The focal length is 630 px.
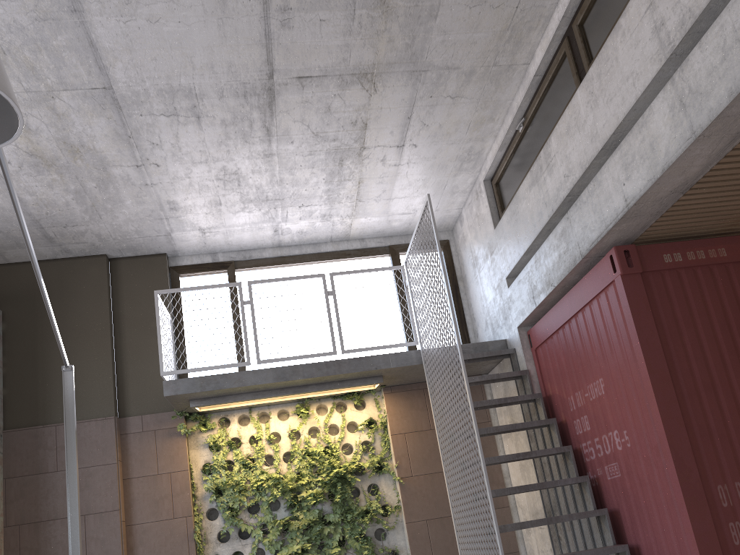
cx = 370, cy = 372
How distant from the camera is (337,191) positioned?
23.0 feet

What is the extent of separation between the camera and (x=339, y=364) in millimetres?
6648

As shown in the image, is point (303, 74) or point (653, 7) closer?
point (653, 7)

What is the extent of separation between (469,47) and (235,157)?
2.39 m

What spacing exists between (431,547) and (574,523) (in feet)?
5.89

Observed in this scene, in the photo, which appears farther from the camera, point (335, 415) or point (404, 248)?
point (404, 248)

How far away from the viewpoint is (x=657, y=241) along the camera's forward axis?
5.00m

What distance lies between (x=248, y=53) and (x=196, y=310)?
349 centimetres

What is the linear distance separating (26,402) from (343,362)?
11.6 ft

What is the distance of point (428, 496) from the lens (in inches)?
283

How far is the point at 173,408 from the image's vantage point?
721 centimetres

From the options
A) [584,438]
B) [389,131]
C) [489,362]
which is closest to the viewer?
[584,438]

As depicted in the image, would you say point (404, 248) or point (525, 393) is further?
point (404, 248)

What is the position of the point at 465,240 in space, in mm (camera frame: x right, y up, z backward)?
(1187, 1657, -7914)

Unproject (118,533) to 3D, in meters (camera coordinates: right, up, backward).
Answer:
(-2.65, -1.69, -6.66)

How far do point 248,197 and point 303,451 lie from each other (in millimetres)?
2895

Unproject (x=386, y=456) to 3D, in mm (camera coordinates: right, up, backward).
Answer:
(199, -979, -7441)

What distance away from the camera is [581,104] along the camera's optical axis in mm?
4772

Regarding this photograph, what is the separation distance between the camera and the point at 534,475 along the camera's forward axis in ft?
21.7

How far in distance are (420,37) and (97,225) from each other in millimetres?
4006

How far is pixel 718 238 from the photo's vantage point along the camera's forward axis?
16.1ft

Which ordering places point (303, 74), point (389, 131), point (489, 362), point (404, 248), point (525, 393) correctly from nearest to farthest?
point (303, 74) → point (389, 131) → point (525, 393) → point (489, 362) → point (404, 248)

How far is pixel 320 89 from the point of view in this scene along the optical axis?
213 inches
